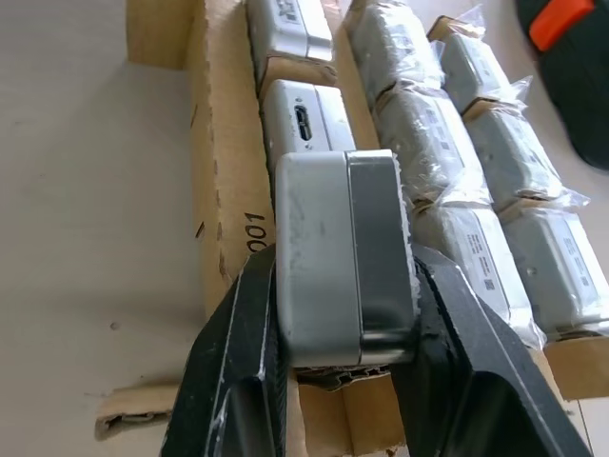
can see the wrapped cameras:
yes
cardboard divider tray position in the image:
(225, 182)
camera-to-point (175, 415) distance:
5.4 cm
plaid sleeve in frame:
no
